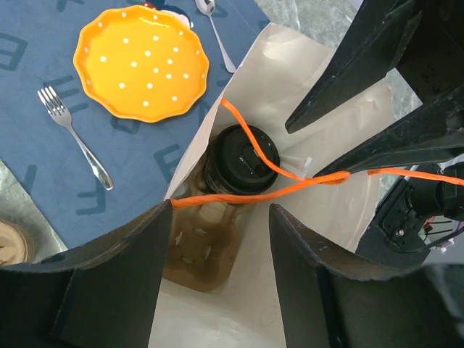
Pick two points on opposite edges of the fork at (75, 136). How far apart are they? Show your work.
Actual span ≈ 17.4 cm
Endpoints: (43, 88), (110, 189)
Span in pixels = sqrt((110 - 43)^2 + (189 - 88)^2) = 121 px
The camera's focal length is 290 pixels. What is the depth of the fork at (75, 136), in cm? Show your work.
Depth = focal length * actual span / span in pixels = 290 * 17.4 / 121 = 41.7 cm
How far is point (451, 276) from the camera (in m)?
0.03
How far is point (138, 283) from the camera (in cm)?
9.9
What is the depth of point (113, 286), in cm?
7.8
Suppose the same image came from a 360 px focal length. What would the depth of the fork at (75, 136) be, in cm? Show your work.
Depth = focal length * actual span / span in pixels = 360 * 17.4 / 121 = 51.8 cm
